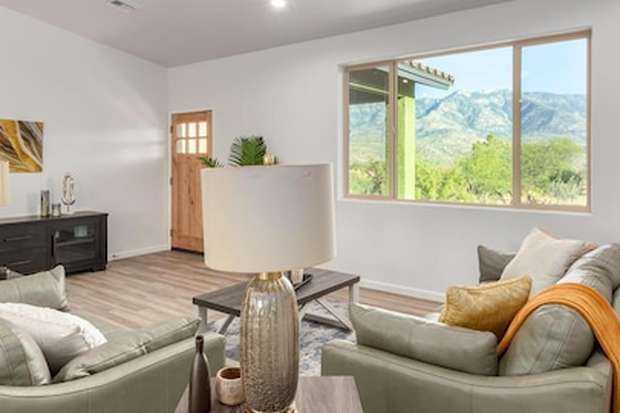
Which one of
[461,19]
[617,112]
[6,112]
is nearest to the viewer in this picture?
[617,112]

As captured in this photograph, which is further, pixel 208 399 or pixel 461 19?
pixel 461 19

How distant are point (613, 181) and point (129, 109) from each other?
5711 mm

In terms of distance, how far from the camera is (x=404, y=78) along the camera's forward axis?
4.86 metres

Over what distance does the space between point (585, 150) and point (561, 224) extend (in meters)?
0.64

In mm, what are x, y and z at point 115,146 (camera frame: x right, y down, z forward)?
(-2655, -835, 6326)

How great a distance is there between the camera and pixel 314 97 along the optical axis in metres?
5.35

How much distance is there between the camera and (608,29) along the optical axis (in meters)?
3.61

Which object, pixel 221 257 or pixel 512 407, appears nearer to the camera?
pixel 221 257

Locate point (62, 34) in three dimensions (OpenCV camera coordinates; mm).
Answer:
(-3056, -2124, 5575)

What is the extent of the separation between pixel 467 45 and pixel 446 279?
86.5 inches

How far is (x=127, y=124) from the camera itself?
254 inches

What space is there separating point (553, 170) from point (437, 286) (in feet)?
4.87

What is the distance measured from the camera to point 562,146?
158 inches

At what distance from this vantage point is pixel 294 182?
3.86 feet

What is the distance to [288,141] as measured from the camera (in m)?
5.67

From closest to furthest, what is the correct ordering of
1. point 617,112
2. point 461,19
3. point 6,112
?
point 617,112 < point 461,19 < point 6,112

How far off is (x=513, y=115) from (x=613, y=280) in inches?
87.4

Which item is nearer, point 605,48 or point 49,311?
point 49,311

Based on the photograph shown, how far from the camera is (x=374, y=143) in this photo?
5091mm

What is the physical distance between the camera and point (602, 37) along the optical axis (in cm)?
364

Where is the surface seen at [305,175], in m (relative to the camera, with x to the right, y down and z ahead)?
(-0.01, -0.08, 1.19)

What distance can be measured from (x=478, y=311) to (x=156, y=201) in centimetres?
590
